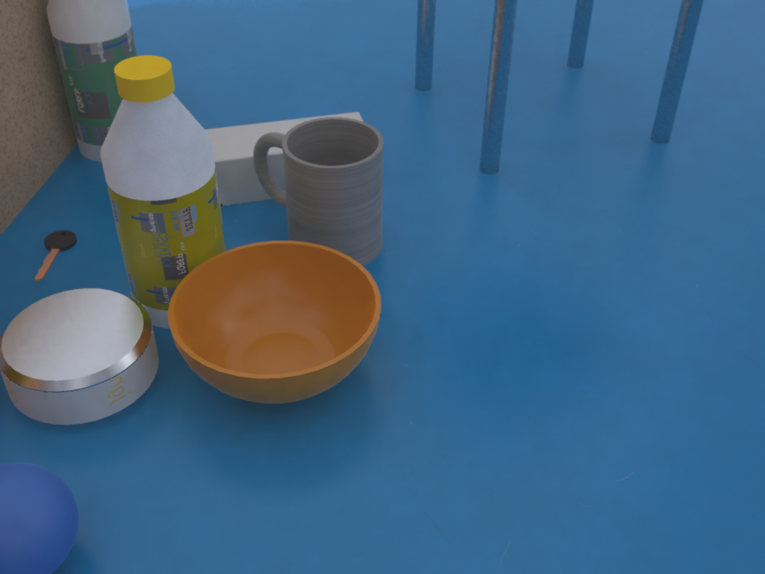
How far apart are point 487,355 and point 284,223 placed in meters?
0.192

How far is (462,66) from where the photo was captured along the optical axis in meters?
0.844

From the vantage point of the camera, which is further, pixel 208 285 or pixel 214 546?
pixel 208 285

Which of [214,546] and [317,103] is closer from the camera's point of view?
[214,546]

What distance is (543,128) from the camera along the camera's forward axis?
0.751m

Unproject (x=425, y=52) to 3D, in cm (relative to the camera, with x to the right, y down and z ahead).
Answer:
(3.8, -20.7, 78.0)

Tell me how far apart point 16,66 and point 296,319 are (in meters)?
0.280

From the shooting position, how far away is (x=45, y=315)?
0.507m

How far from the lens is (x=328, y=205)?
1.846 feet

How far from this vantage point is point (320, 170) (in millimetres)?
547

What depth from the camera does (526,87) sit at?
0.810 meters

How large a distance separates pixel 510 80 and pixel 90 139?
0.380 m

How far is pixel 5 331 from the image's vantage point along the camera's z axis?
1.627 feet

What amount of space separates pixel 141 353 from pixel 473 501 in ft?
0.648

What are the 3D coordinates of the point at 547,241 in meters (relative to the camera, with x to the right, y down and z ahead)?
(0.117, -0.033, 0.627)

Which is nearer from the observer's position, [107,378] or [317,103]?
[107,378]

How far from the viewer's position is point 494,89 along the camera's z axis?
64.9 centimetres
